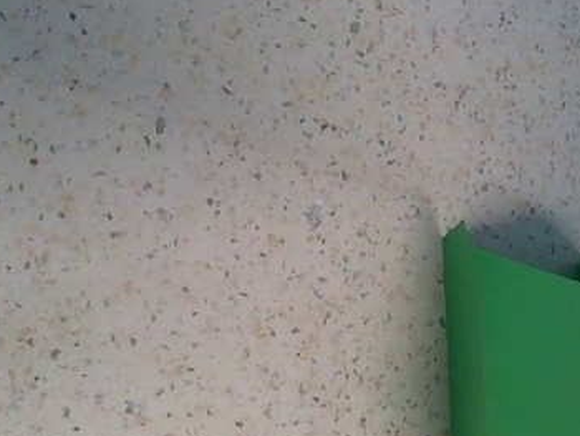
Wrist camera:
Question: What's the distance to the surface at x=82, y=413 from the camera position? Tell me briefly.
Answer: Roughly 19 cm from the viewpoint.

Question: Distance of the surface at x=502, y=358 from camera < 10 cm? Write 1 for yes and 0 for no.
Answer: 0

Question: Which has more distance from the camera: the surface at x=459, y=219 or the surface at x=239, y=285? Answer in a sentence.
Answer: That would be the surface at x=459, y=219.

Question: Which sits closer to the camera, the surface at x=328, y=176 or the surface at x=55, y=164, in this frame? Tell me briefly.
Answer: Looks like the surface at x=55, y=164.

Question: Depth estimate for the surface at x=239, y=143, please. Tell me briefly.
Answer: Roughly 22 cm.

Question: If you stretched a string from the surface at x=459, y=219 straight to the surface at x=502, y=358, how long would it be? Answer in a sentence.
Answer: I get 6 cm.

